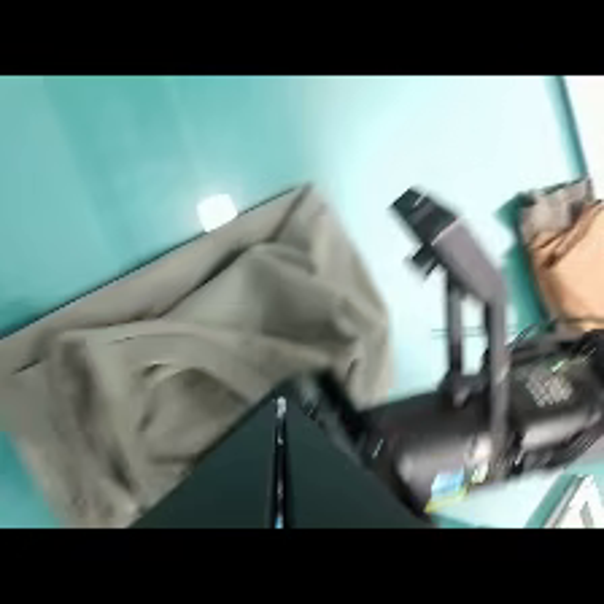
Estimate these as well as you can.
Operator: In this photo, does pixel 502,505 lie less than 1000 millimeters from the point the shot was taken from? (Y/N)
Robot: Y
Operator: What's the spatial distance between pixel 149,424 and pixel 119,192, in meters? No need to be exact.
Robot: 0.16 meters
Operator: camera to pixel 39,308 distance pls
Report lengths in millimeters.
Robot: 390 millimeters
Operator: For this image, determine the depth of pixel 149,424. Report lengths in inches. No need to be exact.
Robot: 17 inches
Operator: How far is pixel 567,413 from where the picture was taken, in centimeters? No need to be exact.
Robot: 36 centimeters
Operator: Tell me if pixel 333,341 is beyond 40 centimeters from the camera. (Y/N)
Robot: Y
